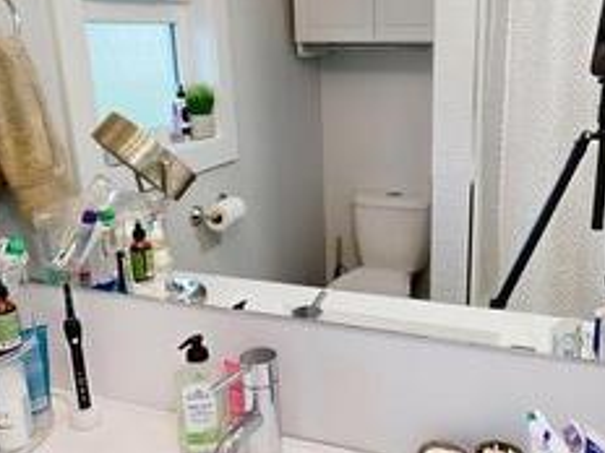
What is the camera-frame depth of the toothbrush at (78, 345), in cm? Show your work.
Edge pixels: (68, 280), (84, 427)
True size across the view ≈ 21.9 cm
Size in the image = √((84 - 68)² + (427 - 280)²) = 148 px
Focal length ≈ 640 px
Distance from the camera = focal length · true size / size in the image = 640 · 21.9 / 148 = 94.7 cm
